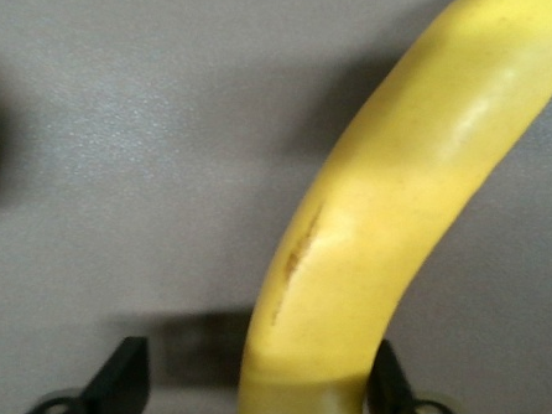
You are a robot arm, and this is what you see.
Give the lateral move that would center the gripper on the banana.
Right by 58 mm
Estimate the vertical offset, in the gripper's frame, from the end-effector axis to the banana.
Up by 96 mm
